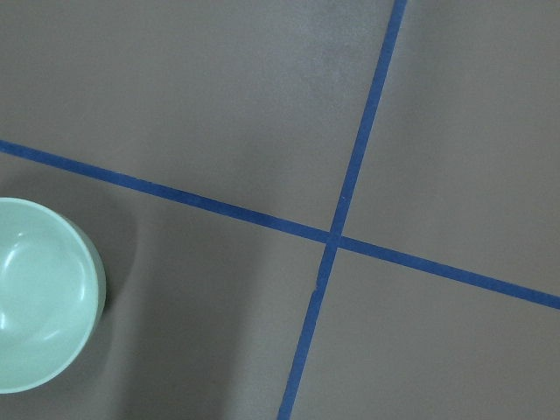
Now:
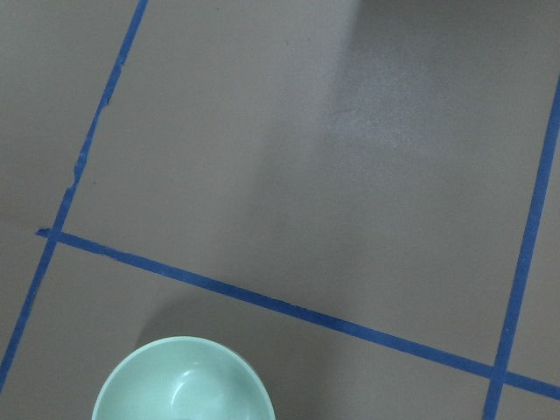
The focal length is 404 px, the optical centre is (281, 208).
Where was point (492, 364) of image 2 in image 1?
[328, 230]
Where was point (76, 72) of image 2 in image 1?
out of view
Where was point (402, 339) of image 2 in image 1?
[245, 209]
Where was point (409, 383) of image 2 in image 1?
[250, 250]
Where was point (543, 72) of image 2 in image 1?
out of view
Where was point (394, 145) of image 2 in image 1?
[244, 17]
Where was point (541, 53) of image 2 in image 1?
out of view
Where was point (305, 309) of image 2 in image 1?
[151, 183]
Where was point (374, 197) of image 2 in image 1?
[222, 70]
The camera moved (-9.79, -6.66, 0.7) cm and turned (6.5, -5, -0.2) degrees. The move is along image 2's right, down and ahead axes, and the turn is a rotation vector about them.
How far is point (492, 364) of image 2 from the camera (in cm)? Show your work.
Match in image 1: (328, 230)
Lens distortion: small
With the camera's turn undone = (328, 230) rotated by (-6.5, 5, 0.2) degrees = (365, 277)
Shift in x = 365 − 492 = -127 px
Pixels from centre = 365 − 281 = 84 px
Depth = (focal length × move right − pixels from centre × move ahead) ÷ shift = (404 × (-9.79) − 84 × 0.7) ÷ (-127) = (-3955.16 − 58.8) ÷ (-127) = -4013.96 ÷ (-127) = 31.6 cm
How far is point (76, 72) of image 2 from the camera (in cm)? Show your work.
Match in image 1: out of view, so can't triangulate
Estimated depth ≈ 39.6 cm
